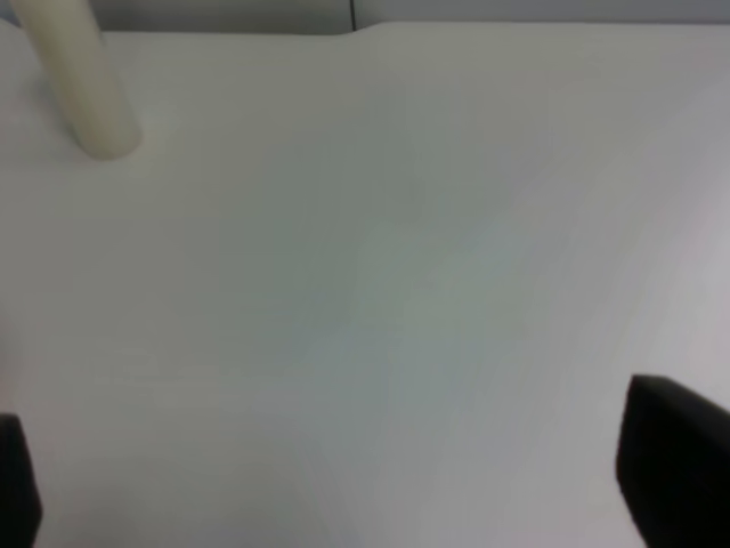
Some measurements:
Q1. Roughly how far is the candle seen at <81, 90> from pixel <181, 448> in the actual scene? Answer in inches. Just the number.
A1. 9.1

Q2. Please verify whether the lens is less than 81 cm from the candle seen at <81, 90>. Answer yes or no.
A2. Yes.

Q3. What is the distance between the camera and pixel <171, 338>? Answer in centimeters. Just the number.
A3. 37.7

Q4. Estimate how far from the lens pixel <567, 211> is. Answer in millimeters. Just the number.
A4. 425

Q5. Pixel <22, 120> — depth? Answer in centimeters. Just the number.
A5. 49.1

